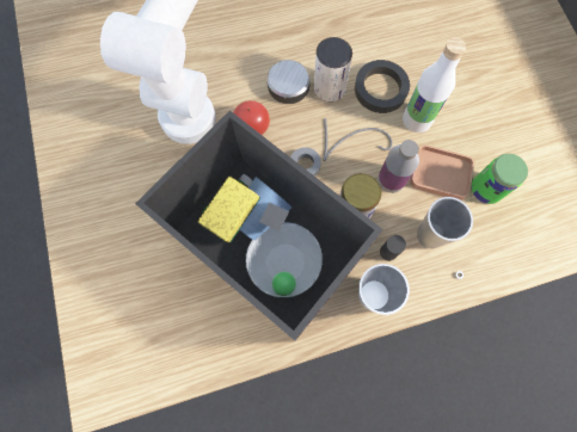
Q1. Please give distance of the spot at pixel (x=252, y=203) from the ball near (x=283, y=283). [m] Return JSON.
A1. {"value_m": 0.139}

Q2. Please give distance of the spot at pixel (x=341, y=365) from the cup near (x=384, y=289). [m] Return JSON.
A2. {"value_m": 0.694}

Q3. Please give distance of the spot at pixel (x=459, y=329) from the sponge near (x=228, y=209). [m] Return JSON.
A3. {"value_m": 1.032}

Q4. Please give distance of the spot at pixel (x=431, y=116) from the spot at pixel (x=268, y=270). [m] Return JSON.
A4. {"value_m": 0.413}

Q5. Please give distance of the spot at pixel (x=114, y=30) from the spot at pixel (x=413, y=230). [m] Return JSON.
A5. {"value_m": 0.578}

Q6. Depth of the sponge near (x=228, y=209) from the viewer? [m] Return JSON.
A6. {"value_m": 0.691}

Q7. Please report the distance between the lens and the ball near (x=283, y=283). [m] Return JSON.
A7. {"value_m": 0.714}

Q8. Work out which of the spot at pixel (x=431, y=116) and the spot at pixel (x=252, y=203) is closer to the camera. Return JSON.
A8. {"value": "spot at pixel (x=252, y=203)"}

